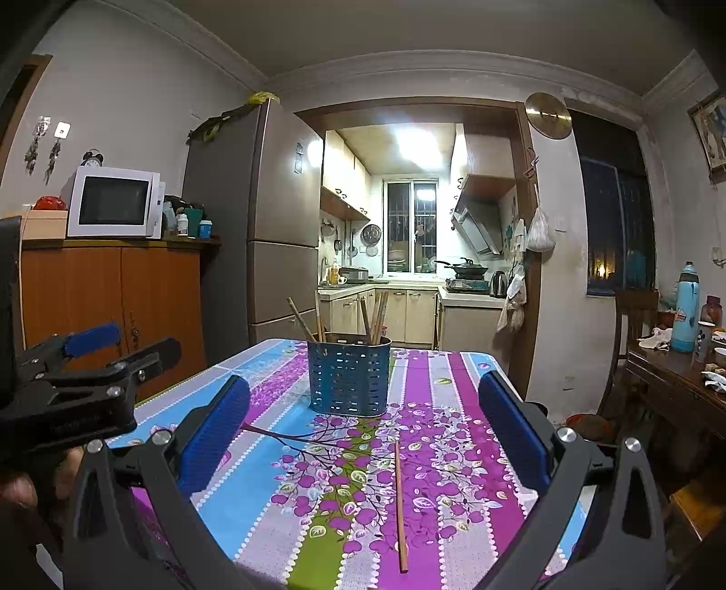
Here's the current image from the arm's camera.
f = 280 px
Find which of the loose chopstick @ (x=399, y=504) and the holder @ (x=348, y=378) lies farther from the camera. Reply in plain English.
The holder sits farther back.
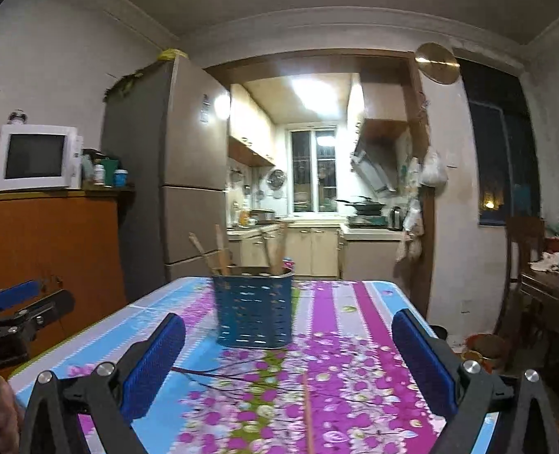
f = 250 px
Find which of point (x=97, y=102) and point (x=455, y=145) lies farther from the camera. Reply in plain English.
Point (x=455, y=145) sits farther back.
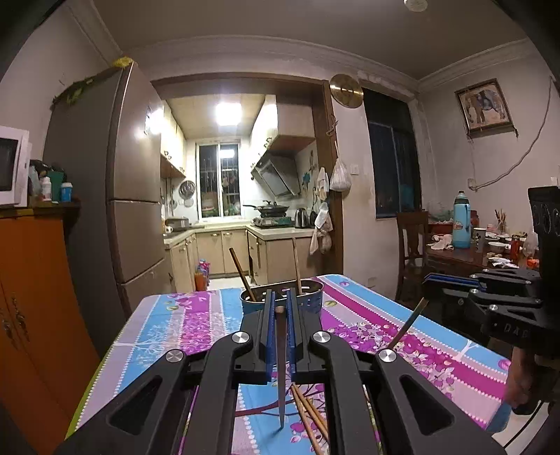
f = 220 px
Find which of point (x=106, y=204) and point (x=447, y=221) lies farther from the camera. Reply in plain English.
Point (x=447, y=221) sits farther back.
